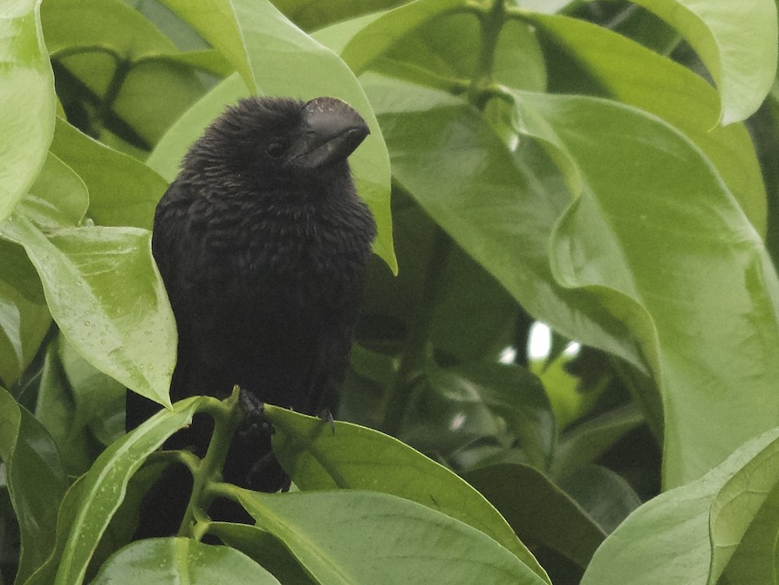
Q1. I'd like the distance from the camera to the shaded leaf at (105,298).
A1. 903 millimetres

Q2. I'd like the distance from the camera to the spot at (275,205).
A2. 1188 millimetres

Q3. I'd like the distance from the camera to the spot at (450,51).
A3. 1299 millimetres

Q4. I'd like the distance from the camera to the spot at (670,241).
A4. 1100 millimetres

